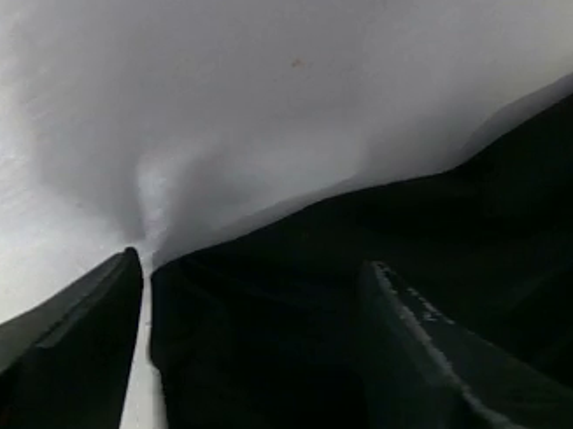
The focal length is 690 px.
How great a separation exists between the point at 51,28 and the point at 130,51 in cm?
1.5

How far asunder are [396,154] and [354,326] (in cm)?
4.9

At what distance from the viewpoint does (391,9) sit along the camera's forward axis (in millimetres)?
134

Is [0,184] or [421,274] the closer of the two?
[0,184]

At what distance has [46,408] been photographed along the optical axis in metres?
0.09

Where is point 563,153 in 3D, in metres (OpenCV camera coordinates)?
(0.064, -0.014, 0.158)

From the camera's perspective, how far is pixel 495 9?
13.8 cm

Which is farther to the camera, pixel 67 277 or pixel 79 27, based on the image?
pixel 67 277

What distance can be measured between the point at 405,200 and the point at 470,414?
95 mm

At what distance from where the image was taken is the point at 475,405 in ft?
0.24

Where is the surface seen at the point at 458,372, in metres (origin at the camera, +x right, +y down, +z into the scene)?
(0.022, 0.020, 0.087)

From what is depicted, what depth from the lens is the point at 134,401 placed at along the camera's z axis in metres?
0.19

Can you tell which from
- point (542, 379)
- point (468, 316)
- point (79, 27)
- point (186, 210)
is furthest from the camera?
point (468, 316)

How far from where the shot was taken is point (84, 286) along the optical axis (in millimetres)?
122

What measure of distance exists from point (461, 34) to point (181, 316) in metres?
0.09

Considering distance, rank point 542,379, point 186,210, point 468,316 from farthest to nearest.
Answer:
point 468,316
point 186,210
point 542,379

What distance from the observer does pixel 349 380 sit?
0.19m

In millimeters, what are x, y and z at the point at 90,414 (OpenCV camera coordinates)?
(-32, 33, 113)

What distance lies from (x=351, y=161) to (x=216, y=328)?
0.182 ft

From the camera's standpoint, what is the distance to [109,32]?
5.01 inches

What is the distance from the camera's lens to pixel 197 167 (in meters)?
0.15

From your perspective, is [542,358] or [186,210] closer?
[186,210]

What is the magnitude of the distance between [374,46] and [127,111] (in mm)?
52
